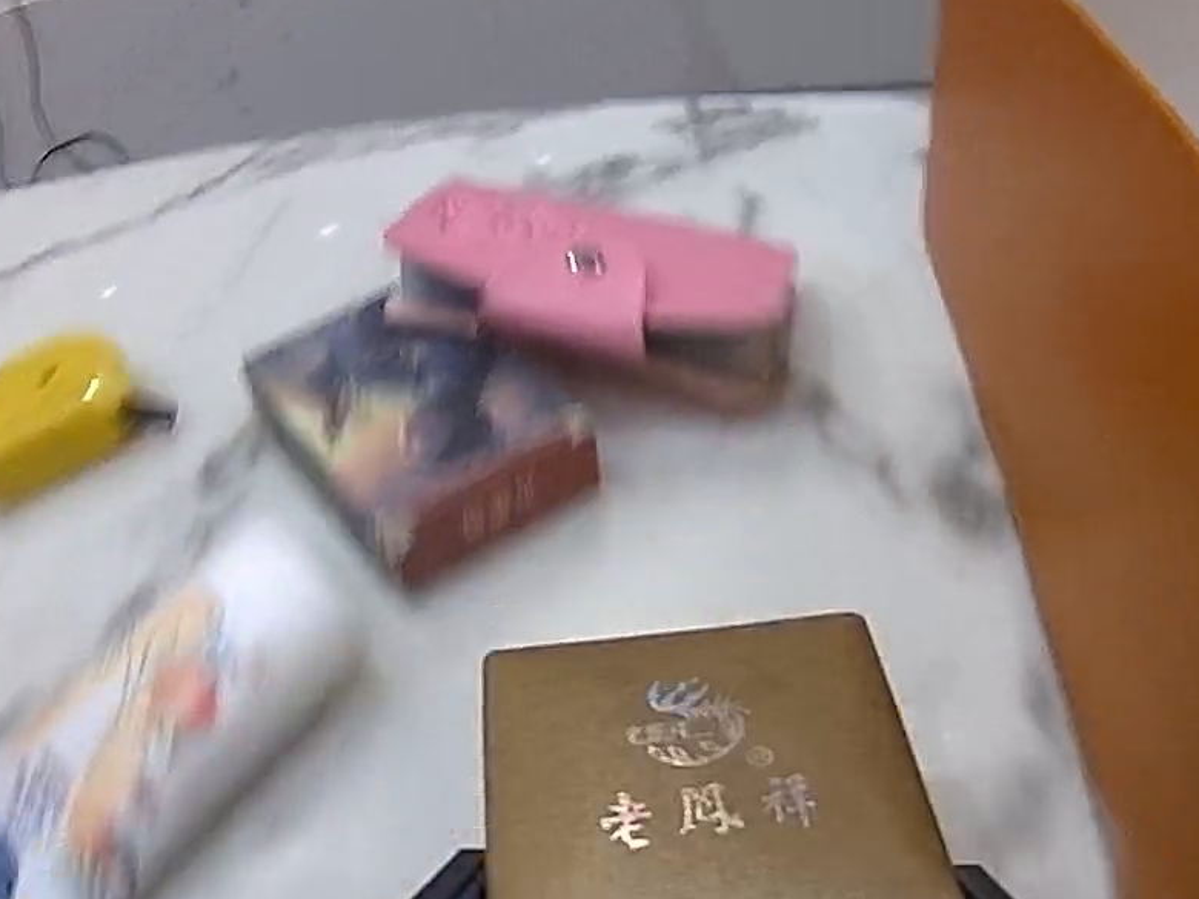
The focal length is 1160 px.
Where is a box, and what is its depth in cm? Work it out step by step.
Location: (723, 889)
Edge pixels: (488, 890), (942, 841)
Apparent span = √((942 - 488)² + (890 - 841)²) = 457 px
Physical span ≈ 5.1 cm
Depth = focal length · physical span / apparent span = 1160 · 5.1 / 457 = 12.9 cm
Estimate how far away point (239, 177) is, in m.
0.393
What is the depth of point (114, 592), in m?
0.251
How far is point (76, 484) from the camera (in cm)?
27.9
